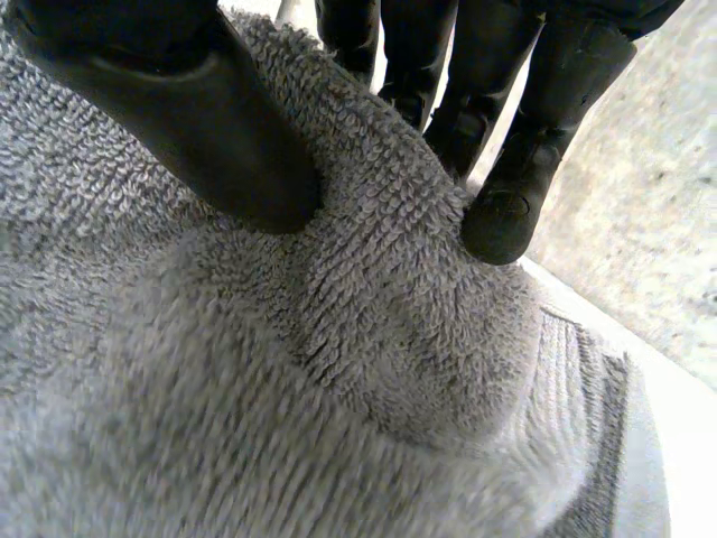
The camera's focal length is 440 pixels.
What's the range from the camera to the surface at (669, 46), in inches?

Depth: 17 in.

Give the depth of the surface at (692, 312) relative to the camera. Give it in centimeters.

44 cm.

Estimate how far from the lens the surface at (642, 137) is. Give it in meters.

It's roughly 0.46 m from the lens.

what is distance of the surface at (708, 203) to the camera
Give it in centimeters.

Roughly 43 cm.

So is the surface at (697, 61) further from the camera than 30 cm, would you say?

Yes.

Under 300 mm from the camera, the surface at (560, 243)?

No.

